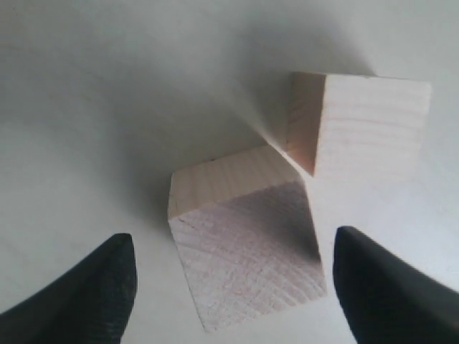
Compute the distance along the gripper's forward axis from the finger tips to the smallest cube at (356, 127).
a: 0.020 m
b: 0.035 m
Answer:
a
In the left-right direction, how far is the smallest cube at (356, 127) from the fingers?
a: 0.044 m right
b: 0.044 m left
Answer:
a
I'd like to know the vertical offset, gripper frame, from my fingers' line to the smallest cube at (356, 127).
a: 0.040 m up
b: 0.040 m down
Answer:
a
